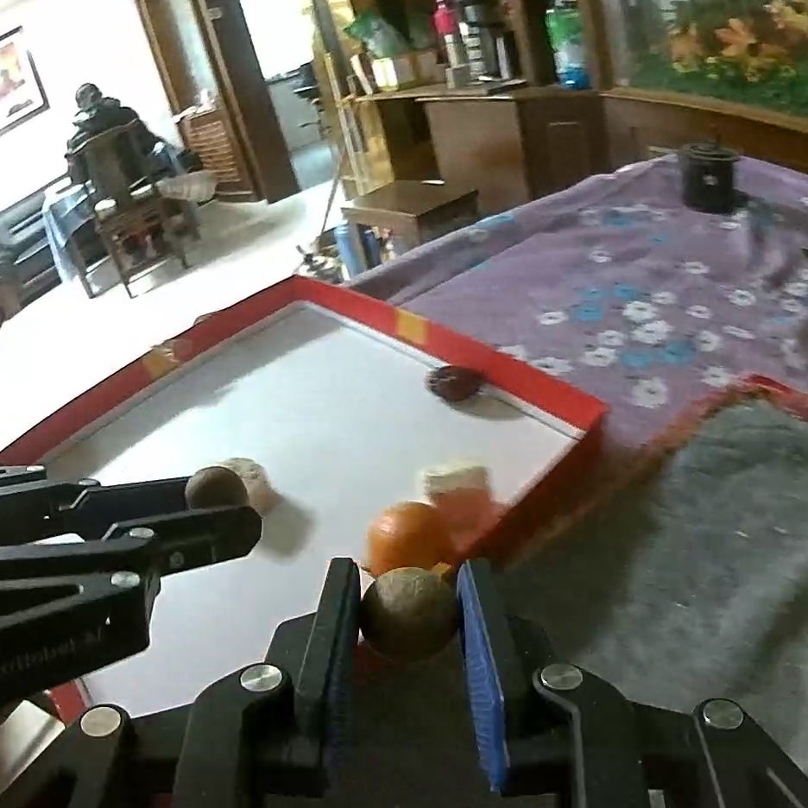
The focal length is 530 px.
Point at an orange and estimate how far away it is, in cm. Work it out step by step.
Pixel: (410, 535)
Opposite edges: (367, 542), (448, 531)
Size in pixels = √((448 - 367)² + (542 - 531)²) = 82 px
True size ≈ 2.9 cm
Depth = focal length × true size / size in pixels = 530 × 2.9 / 82 = 18.7 cm
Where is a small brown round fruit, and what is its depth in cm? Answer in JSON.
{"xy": [410, 609], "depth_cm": 10.7}
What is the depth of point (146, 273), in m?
2.958
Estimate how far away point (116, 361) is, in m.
2.159
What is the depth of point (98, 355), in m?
2.270
